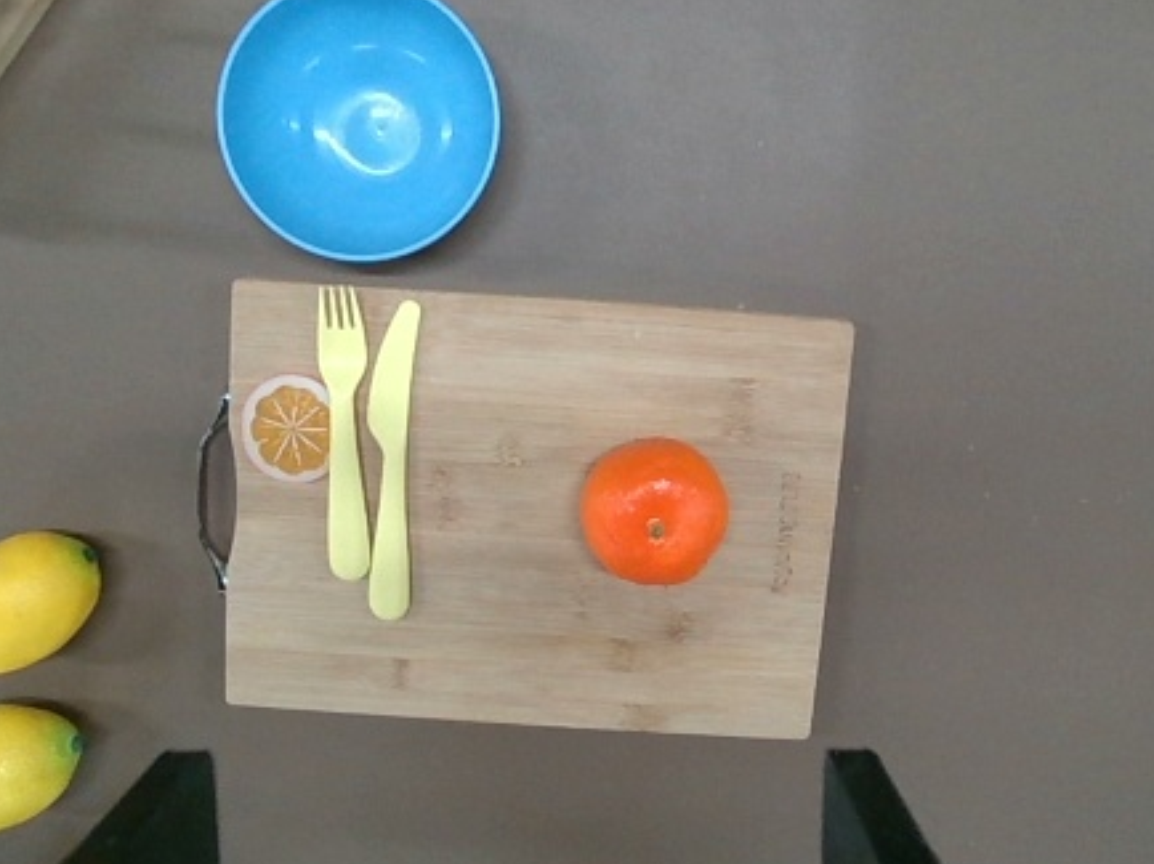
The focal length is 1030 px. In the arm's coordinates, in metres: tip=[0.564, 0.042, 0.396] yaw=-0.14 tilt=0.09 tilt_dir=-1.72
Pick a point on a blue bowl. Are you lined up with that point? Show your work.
Blue bowl: at (357, 91)
Spot straight below the gripper: (569, 374)
Error right in the image ≈ -0.106 m
Error up in the image ≈ 0.147 m
Image right, in the arm's axes = (cos(yaw), sin(yaw)) = (cos(-0.14), sin(-0.14)) = (0.990, -0.140)
Image up, in the arm's axes = (-sin(yaw), cos(yaw)) = (0.140, 0.990)
Move = error right × image right + error up × image up = -0.106 × (0.990, -0.140) + 0.147 × (0.140, 0.990) = (-0.084, 0.160) m
Target = tip + move = (0.564, 0.042) + (-0.084, 0.160) = (0.480, 0.202) m
Length of the move = √((-0.084)² + 0.160²) = 0.181 m
Lined up (within 0.02 m)? 0.181 ≥ 0.02, so no
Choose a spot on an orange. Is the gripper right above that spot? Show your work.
Orange: at (652, 498)
Spot straight below the gripper: (569, 374)
Error right in the image ≈ 0.040 m
Error up in the image ≈ -0.052 m
Image right, in the arm's axes = (cos(yaw), sin(yaw)) = (cos(-0.14), sin(-0.14)) = (0.990, -0.140)
Image up, in the arm's axes = (-sin(yaw), cos(yaw)) = (0.140, 0.990)
Move = error right × image right + error up × image up = 0.040 × (0.990, -0.140) + (-0.052) × (0.140, 0.990) = (0.032, -0.057) m
Target = tip + move = (0.564, 0.042) + (0.032, -0.057) = (0.596, -0.015) m
Length of the move = √(0.032² + (-0.057)²) = 0.065 m
Lined up (within 0.02 m)? 0.065 ≥ 0.02, so no
